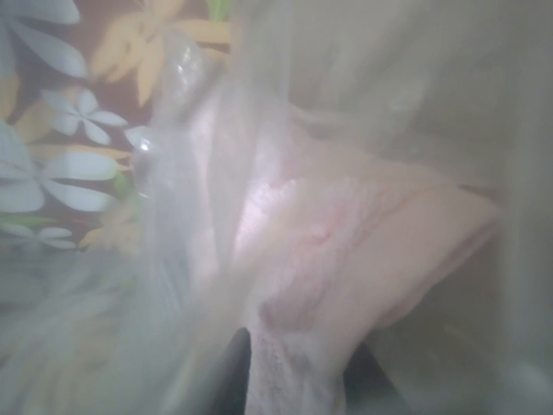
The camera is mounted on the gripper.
how far is it the spot at 54,237 to the spot at 67,273
(1) 27 cm
(2) 13 cm
2
how far is it the spot at 41,80 to the spot at 31,55
(1) 2 cm
(2) 3 cm
2
how far is it the spot at 99,85 to the spot at 340,375
(1) 94 cm
(2) 45 cm
2
